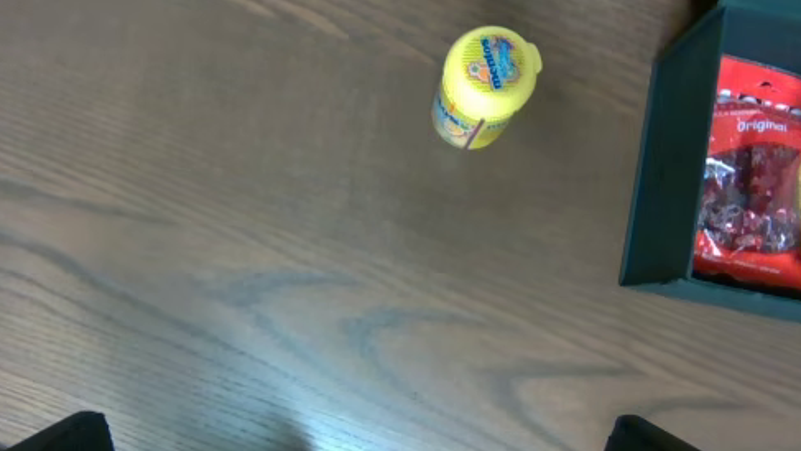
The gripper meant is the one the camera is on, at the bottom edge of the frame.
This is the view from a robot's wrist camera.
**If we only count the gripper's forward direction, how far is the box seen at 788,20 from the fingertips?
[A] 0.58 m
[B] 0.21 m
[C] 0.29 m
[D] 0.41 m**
C

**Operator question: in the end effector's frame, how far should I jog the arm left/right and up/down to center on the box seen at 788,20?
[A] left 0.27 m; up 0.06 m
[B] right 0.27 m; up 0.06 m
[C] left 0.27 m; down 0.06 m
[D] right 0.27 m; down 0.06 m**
B

